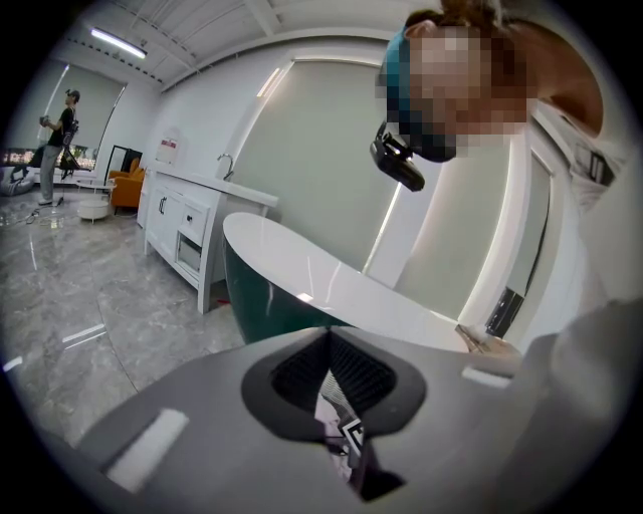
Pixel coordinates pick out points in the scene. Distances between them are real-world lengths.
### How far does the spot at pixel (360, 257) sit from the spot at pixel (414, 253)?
Just about 421 mm.

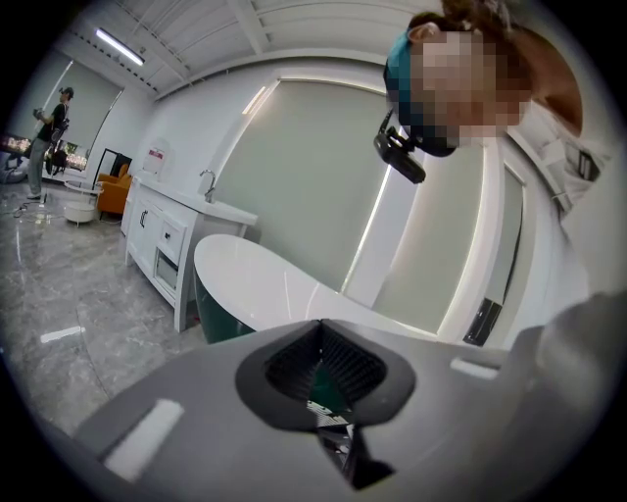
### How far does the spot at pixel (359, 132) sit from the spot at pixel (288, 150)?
Just about 643 mm.

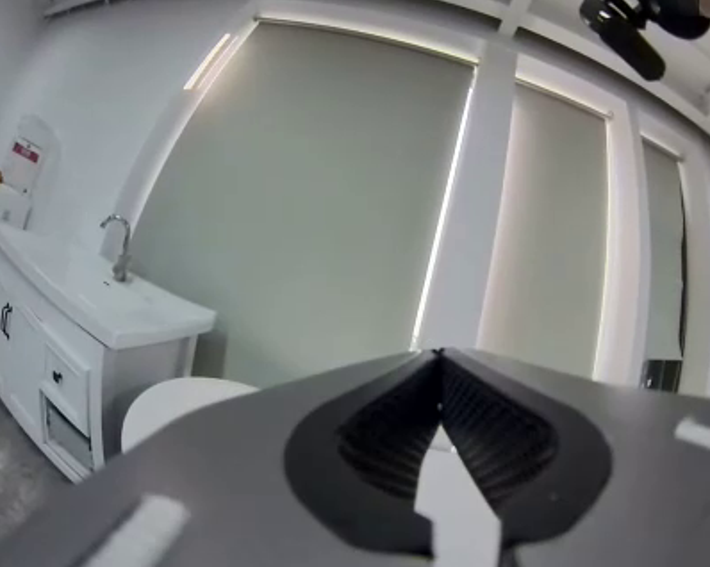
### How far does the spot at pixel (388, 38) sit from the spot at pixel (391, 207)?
Just about 1091 mm.

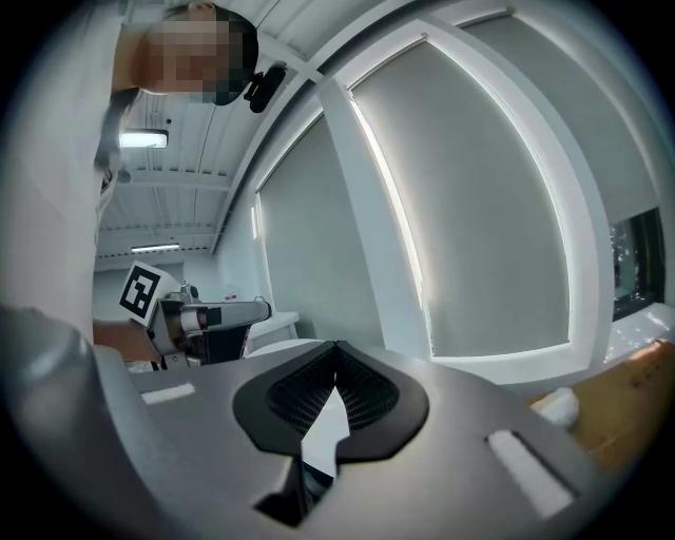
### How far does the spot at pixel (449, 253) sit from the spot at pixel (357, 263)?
Just about 565 mm.

